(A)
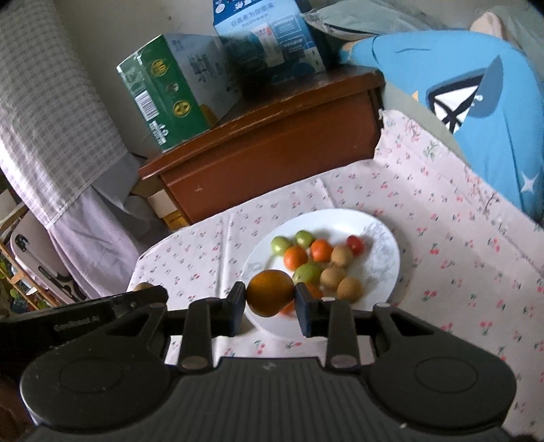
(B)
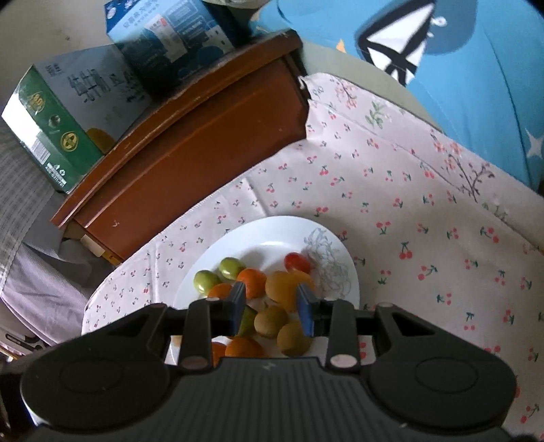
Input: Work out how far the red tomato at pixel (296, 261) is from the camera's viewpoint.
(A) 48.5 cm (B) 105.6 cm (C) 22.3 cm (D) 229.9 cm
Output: C
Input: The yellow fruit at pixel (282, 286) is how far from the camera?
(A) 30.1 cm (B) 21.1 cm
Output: B
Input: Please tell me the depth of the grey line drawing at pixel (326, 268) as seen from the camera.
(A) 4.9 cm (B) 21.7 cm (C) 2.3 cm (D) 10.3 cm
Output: B
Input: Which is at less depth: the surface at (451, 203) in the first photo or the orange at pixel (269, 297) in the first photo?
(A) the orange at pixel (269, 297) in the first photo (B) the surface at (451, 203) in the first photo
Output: A
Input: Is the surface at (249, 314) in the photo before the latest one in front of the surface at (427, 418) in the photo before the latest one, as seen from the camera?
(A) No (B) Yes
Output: A
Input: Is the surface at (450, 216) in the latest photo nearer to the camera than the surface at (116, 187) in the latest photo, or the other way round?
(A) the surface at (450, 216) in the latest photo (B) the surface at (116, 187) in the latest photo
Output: A
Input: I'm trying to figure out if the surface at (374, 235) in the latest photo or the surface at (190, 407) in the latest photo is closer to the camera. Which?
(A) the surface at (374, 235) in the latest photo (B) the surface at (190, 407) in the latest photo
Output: B
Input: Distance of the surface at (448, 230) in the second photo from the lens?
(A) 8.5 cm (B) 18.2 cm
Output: B
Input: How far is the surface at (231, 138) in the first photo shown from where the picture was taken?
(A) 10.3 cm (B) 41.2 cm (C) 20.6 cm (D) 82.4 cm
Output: B
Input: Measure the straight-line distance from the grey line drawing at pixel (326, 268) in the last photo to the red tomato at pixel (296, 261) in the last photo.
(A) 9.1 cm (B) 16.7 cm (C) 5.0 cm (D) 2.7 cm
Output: D
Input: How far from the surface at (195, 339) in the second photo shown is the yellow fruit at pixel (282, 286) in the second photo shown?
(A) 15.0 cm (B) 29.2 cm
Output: A
